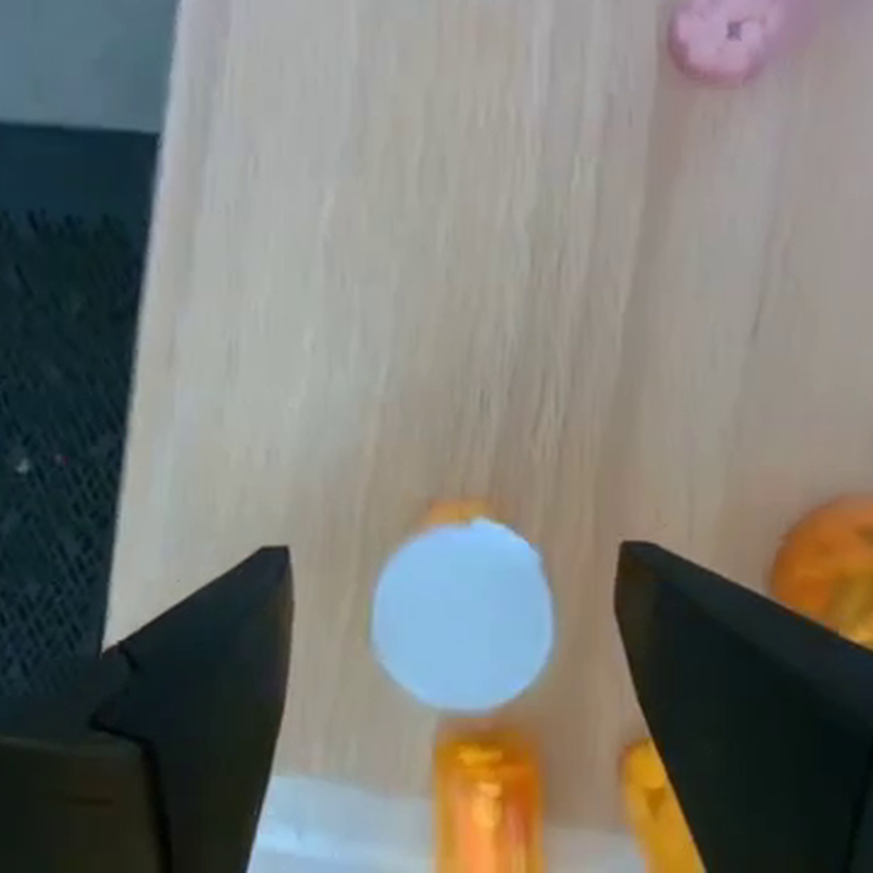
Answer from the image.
(1) After flipping this image so left swaps with right, is the pink bottle seen at (726, 37) on the left or right?
Solution: left
(2) Suppose a calibration error shifted a marker from the pink bottle seen at (726, 37) to the small orange bottle seen at (464, 614). In which direction is the shift, left or right?
Solution: left
